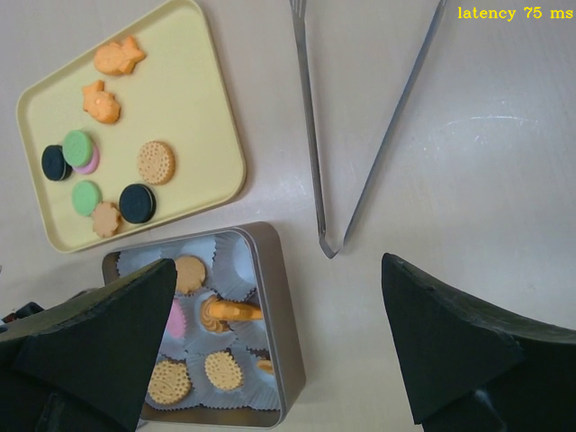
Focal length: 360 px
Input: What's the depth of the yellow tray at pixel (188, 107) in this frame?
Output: The camera is 0.383 metres from the yellow tray at pixel (188, 107).
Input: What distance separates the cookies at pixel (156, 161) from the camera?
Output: That's 0.390 metres.
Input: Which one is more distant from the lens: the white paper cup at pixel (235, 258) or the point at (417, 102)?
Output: Probably the white paper cup at pixel (235, 258).
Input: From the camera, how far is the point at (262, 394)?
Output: Its depth is about 0.353 metres.
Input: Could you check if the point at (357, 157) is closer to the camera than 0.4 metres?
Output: yes
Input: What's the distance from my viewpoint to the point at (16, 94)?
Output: It's about 0.481 metres away.
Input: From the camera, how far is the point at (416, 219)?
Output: The camera is 0.310 metres from the point at (416, 219).
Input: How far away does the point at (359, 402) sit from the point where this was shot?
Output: That's 0.340 metres.
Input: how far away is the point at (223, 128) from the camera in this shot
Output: It's about 0.370 metres away.
